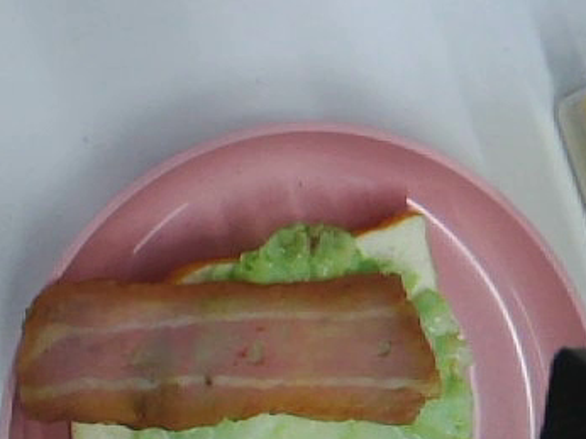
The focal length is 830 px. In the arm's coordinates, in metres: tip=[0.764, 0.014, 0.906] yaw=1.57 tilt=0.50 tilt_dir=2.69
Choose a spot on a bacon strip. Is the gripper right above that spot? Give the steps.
Bacon strip: pixel (143, 356)
Where the gripper would land: (124, 331)
Gap right in the image ≈ 0.006 m
Gap up in the image ≈ -0.008 m
Image right, in the arm's axes = (cos(yaw), sin(yaw)) = (cos(1.57), sin(1.57)) = (0.001, 1.000)
Image up, in the arm's axes = (-sin(yaw), cos(yaw)) = (-1.000, 0.001)
Move = gap right · image right + gap up · image up = 0.006 · (0.001, 1.000) + (-0.008) · (-1.000, 0.001) = (0.008, 0.006) m
Goal = tip + move = (0.764, 0.014) + (0.008, 0.006) = (0.772, 0.020) m
Length of the move = √(0.008² + 0.006²) = 0.010 m
Lined up (within 0.02 m)? 0.010 < 0.02, so yes
